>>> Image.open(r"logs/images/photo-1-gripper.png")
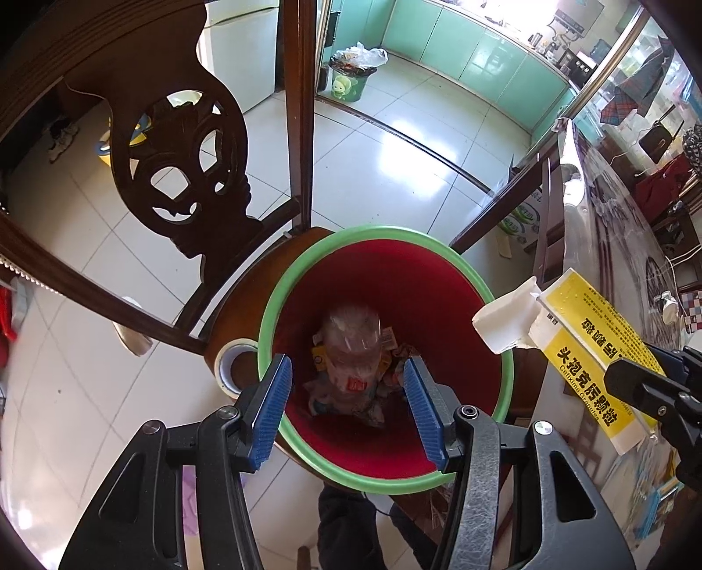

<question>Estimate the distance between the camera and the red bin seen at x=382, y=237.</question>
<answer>25.5 cm</answer>
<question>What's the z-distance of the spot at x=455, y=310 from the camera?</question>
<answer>29.0 cm</answer>
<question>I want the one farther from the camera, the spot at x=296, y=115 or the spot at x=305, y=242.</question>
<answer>the spot at x=305, y=242</answer>
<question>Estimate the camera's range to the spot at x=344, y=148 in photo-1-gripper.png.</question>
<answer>119.2 cm</answer>
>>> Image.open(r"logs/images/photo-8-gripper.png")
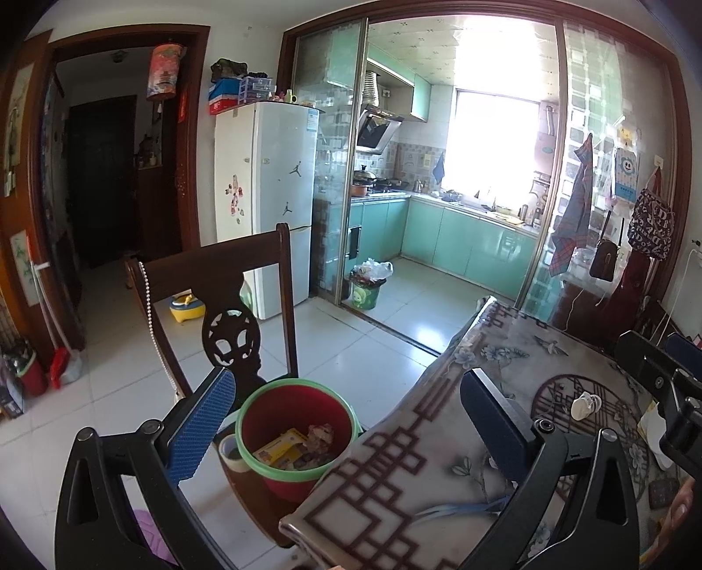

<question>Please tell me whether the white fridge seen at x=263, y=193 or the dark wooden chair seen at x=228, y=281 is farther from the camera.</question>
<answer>the white fridge</answer>
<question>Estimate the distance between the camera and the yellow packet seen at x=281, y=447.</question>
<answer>52.4 cm</answer>
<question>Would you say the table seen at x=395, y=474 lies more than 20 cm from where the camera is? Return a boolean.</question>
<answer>true</answer>
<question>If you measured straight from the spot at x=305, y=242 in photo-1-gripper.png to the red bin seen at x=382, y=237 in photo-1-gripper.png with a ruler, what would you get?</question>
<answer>29.5 cm</answer>
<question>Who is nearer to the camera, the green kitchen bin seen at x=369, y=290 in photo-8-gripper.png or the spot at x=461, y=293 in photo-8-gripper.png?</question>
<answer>the green kitchen bin seen at x=369, y=290 in photo-8-gripper.png</answer>
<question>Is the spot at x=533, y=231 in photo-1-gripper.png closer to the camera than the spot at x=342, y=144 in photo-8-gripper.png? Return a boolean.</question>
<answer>true</answer>
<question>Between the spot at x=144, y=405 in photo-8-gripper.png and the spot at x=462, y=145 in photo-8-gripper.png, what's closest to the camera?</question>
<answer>the spot at x=144, y=405 in photo-8-gripper.png</answer>
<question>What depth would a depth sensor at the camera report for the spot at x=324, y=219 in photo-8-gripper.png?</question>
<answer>198.0 cm</answer>
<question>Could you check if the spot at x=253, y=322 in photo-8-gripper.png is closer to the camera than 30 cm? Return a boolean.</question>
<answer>false</answer>
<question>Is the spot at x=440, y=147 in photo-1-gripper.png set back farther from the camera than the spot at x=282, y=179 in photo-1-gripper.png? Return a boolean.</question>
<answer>true</answer>
